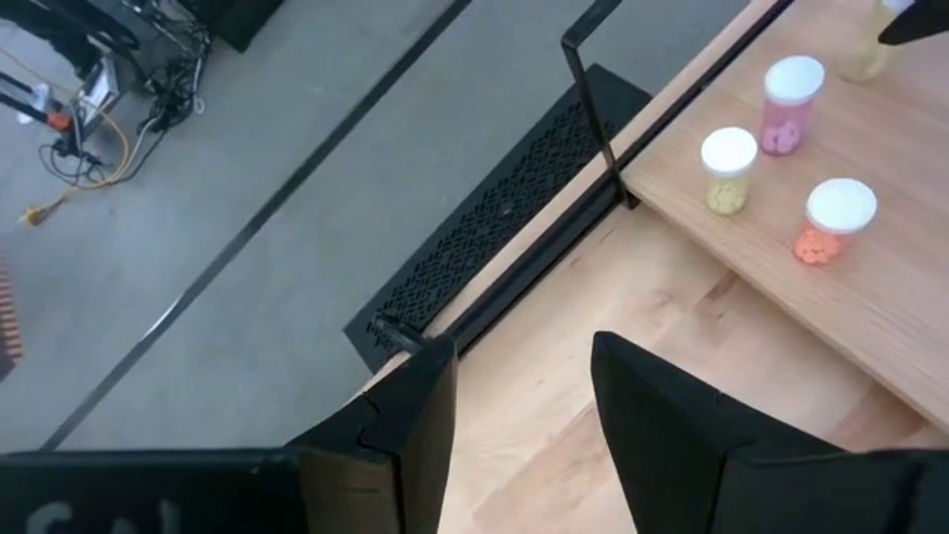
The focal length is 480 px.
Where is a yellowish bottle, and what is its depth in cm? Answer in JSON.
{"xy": [868, 57], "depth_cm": 29.3}
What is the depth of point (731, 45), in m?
0.36
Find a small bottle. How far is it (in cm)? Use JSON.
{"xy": [730, 147], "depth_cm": 24.8}
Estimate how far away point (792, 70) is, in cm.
24.7
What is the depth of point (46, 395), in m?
2.11
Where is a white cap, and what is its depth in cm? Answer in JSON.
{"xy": [841, 200], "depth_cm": 22.0}
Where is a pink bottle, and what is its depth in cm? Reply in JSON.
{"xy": [795, 74], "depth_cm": 24.6}
